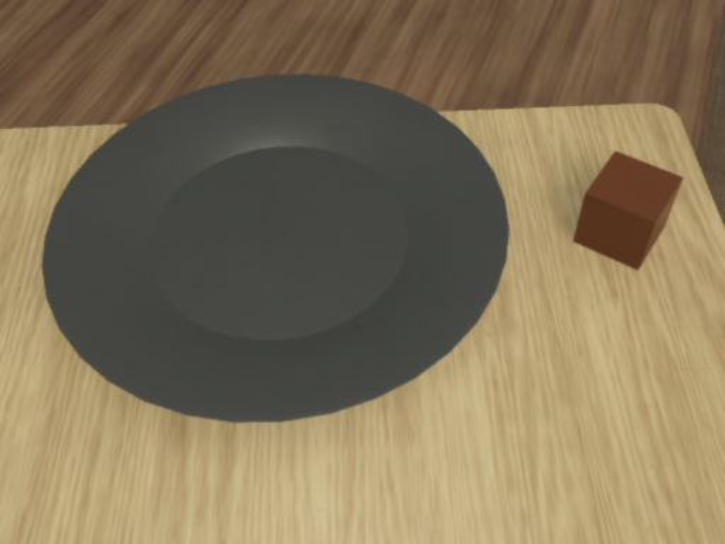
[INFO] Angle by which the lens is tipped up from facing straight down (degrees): 39 degrees
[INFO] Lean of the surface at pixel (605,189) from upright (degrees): 90 degrees
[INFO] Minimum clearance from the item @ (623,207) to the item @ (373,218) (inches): 1.2 in
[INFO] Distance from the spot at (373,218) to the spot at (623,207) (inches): 4.5 in
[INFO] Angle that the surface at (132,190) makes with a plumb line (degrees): 75 degrees
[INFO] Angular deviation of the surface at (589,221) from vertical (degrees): 0 degrees
